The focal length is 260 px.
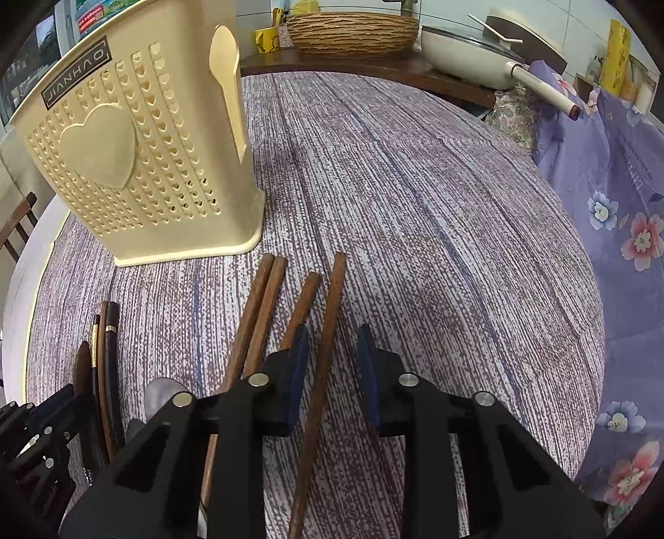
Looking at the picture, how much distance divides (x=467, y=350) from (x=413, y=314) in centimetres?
3.8

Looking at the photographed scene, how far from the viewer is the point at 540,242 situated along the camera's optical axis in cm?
16.3

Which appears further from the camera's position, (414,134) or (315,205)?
(414,134)

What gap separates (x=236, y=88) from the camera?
106 millimetres

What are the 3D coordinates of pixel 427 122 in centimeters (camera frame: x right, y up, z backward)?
(11.9, 18.3, -26.8)

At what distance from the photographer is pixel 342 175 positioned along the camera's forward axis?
0.199 meters

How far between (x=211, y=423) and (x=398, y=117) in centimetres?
33.5

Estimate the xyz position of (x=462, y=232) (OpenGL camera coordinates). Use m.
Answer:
(0.093, 0.025, -0.164)

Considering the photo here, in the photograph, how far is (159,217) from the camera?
0.121m

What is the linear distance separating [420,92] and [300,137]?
26.2 cm

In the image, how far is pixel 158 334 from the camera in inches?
4.94

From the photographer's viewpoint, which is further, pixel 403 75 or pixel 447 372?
pixel 403 75

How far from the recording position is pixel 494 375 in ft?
0.365

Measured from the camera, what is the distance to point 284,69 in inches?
19.22

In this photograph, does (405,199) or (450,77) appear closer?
(405,199)

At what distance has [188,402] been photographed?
61 mm

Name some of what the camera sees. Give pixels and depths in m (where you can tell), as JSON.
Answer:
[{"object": "woven basket", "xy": [353, 29]}, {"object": "floral cloth", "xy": [623, 207]}, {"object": "pan", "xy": [469, 45]}, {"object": "striped purple cloth", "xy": [415, 186], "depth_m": 0.193}]

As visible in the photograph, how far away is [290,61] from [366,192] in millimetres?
577
